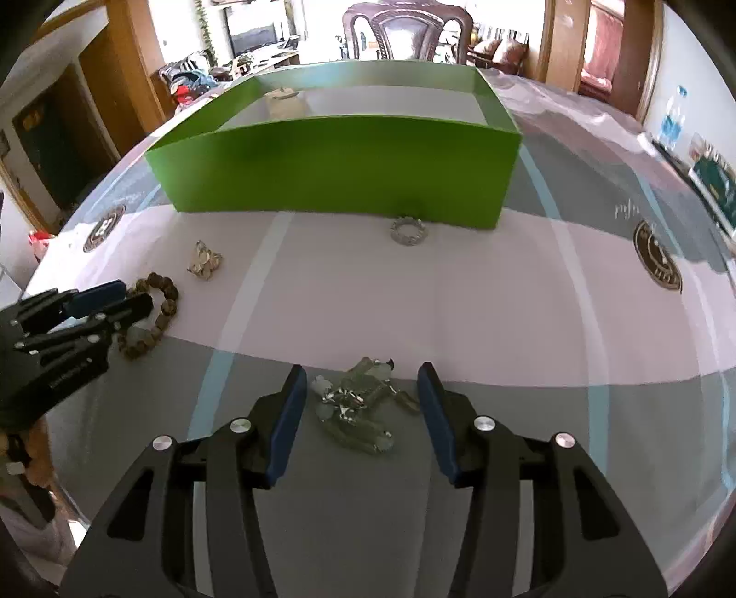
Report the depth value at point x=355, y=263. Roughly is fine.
17cm
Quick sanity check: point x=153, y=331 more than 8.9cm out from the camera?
Yes
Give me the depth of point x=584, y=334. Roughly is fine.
13cm
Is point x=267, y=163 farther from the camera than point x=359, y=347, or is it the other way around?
Point x=267, y=163
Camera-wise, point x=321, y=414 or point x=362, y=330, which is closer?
Point x=321, y=414
